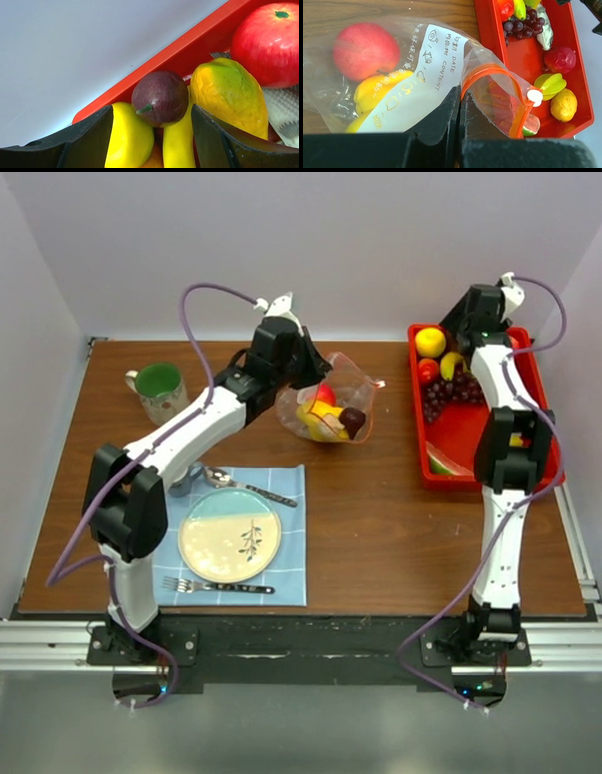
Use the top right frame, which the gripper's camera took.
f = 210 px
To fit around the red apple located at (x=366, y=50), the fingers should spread 3 inches.
